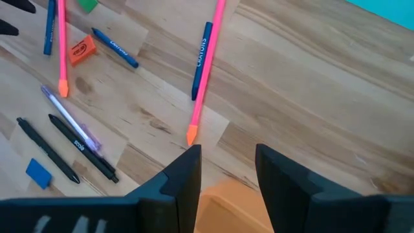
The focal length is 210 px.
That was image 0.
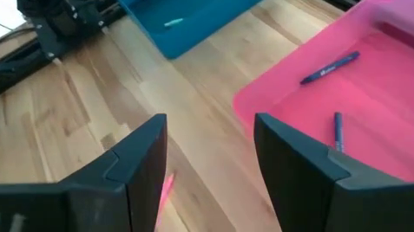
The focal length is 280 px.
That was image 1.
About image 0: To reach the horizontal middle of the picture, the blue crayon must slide right.
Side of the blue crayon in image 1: right.
